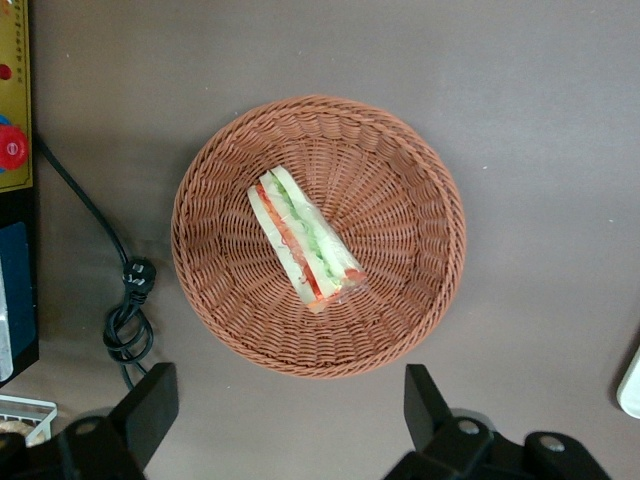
how far do the fingers have to go forward to get to the basket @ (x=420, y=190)
Report lengths in centimeters. 23.9 cm
Please give the horizontal and the vertical move that line up the jaws with the basket. Report lengths in centimeters. right by 11.1 cm and up by 6.9 cm
How far off are the gripper fingertips from the sandwich? Report lengths in centimeters. 18.8 cm
